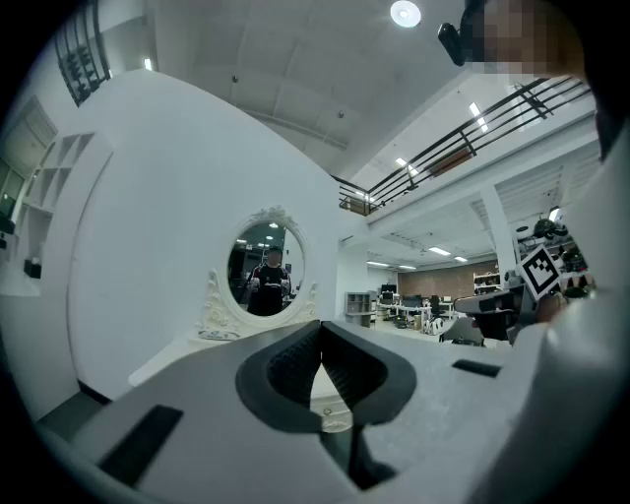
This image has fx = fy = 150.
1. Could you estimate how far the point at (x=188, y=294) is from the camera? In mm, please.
611 mm.
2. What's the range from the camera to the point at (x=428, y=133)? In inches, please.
108.2 in.
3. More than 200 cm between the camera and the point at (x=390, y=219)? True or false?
True.
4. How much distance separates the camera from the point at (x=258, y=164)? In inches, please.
36.3 in.
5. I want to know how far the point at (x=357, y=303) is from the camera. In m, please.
3.816 m.
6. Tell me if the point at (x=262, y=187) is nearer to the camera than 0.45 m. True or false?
False.
